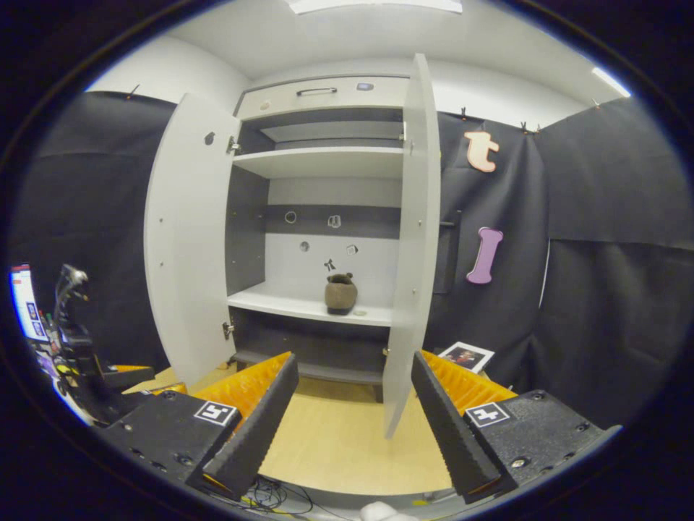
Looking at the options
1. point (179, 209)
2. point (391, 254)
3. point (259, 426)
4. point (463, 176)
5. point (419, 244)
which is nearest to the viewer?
point (259, 426)

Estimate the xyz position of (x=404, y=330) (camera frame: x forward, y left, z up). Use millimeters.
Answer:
(332, -88, -121)

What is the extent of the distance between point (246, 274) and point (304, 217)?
0.314 meters

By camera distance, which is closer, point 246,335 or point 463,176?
point 246,335

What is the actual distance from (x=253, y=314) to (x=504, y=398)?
2.557ft

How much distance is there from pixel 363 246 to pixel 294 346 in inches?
17.83

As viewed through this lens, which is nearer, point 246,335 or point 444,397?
point 444,397

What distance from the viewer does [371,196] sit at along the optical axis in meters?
0.791

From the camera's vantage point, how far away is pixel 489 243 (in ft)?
3.148

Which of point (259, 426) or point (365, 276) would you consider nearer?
point (259, 426)

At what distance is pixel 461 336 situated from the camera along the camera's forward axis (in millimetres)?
1031

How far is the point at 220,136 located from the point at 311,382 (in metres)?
0.857

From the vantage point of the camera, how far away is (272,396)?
0.300 ft

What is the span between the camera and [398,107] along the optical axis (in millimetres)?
451

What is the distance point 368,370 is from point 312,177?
0.756 meters

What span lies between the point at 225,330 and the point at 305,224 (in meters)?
0.497

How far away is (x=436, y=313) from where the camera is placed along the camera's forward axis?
3.417 feet

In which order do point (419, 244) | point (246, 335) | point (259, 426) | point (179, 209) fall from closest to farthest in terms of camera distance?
point (259, 426) < point (419, 244) < point (179, 209) < point (246, 335)

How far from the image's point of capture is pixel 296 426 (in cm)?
43.1

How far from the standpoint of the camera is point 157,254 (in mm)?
333

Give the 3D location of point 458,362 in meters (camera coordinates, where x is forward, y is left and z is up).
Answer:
(0.694, -0.405, -0.422)

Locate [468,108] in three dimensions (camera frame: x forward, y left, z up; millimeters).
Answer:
(887, -672, 982)

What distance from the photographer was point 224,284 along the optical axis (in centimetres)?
57.1
